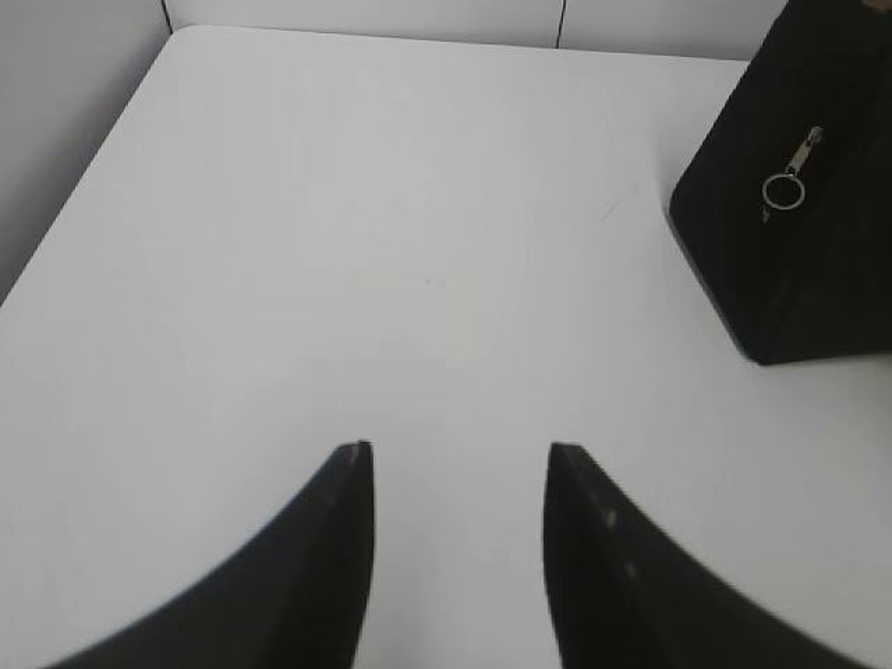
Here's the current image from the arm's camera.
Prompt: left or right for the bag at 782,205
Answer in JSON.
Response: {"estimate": "right"}

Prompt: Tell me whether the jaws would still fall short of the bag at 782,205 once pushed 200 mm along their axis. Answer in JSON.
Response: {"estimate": true}

